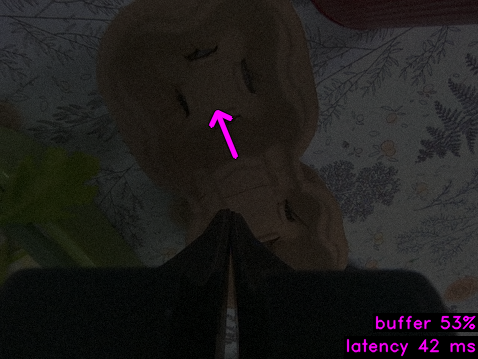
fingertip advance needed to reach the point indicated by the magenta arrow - 7.7 cm
